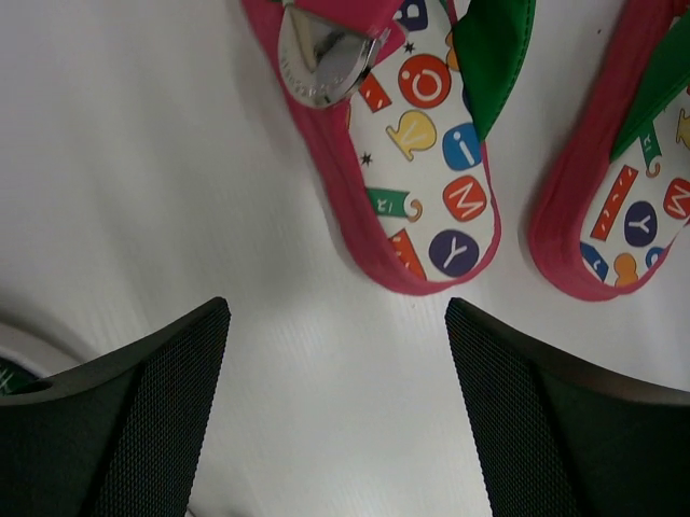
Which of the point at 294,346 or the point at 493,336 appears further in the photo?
the point at 294,346

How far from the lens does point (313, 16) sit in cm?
16.6

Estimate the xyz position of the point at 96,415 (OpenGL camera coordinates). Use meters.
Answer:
(-0.041, -0.026, -0.070)

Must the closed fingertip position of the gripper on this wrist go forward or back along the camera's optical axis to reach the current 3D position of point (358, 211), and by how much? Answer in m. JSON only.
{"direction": "forward", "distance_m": 0.060}

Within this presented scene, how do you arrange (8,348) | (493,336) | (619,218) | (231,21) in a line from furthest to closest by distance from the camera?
(619,218), (231,21), (8,348), (493,336)

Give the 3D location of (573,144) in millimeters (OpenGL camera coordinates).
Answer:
(135, 69, -249)

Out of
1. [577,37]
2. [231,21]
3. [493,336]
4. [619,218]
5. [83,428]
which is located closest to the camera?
[83,428]

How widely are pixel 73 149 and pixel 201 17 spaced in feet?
0.297

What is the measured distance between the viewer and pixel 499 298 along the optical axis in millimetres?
266

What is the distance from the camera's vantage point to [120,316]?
22.0cm

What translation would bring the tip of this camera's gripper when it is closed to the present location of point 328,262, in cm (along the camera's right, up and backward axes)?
(-0.7, 1.7, -9.1)

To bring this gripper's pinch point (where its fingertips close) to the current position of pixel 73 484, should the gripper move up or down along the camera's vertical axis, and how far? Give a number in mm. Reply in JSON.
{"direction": "down", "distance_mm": 17}

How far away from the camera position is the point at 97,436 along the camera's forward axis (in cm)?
7.0

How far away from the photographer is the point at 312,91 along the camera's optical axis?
16.9 cm

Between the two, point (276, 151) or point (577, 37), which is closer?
point (276, 151)

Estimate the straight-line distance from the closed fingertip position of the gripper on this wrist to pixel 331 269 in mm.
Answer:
93

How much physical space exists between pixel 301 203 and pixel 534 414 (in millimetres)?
172

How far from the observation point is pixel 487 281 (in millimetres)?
263

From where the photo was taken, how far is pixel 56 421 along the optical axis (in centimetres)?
6.0

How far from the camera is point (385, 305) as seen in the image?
0.250 m

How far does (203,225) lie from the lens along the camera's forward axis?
223mm

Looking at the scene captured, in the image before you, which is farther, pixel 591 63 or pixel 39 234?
pixel 591 63

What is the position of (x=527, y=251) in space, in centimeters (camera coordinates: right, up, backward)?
(11.5, 0.6, -26.6)

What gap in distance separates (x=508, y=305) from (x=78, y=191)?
0.825ft

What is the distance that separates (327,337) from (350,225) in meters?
0.069

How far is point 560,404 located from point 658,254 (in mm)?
222

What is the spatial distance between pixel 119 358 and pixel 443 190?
163 mm
